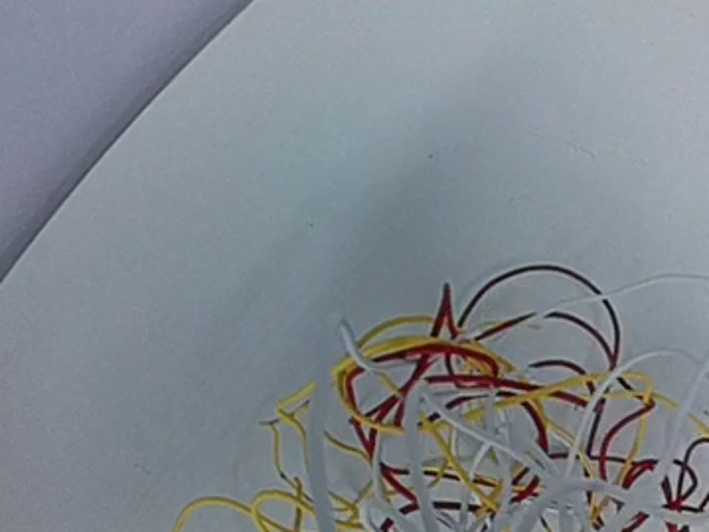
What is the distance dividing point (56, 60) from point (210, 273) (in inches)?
4.63

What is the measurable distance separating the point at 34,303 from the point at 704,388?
29.4 centimetres

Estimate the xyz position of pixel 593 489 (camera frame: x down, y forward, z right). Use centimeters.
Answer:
(8.4, 23.2, 8.9)

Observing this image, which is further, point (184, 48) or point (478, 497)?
point (184, 48)

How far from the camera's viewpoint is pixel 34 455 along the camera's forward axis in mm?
264

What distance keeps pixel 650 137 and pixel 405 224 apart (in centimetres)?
12.1

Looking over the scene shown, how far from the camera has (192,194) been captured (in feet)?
0.980

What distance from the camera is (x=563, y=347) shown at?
0.836 feet

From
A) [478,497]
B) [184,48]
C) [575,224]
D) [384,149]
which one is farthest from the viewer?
[184,48]

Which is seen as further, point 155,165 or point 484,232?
point 155,165

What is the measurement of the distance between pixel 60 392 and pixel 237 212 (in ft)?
0.364

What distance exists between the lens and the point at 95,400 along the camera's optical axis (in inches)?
10.61

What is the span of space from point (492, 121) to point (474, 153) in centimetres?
1.9

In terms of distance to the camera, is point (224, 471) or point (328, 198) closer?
point (224, 471)

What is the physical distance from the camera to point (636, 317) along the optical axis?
10.05 inches

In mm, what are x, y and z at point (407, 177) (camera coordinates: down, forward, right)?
(-38, 290, 23)

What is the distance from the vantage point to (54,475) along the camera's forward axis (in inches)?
10.22

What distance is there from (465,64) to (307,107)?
77 millimetres

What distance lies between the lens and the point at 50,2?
0.247m

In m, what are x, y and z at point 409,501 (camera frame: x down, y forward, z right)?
(0.085, 0.234, 0.019)

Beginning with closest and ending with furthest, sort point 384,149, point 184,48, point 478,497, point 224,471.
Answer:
point 478,497 → point 224,471 → point 384,149 → point 184,48

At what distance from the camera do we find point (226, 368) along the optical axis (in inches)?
10.54

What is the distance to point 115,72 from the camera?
0.303m
